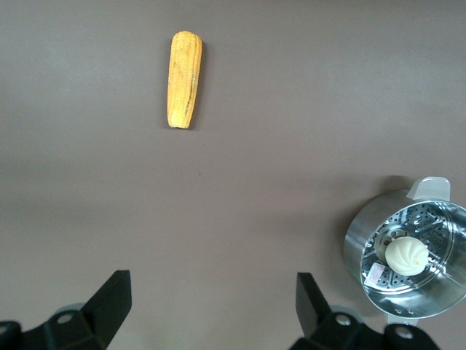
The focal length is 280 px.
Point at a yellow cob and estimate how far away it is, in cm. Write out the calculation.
Location: (186, 44)
Endpoints: (178, 127), (188, 32)
Size in the image = sqrt((188 - 178)**2 + (127 - 32)**2) = 96 px
True size ~ 15.1 cm
Depth = focal length * true size / size in the image = 280 * 15.1 / 96 = 44.0 cm
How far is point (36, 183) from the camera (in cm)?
52.8
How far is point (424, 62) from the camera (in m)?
0.51
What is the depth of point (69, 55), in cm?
48.3
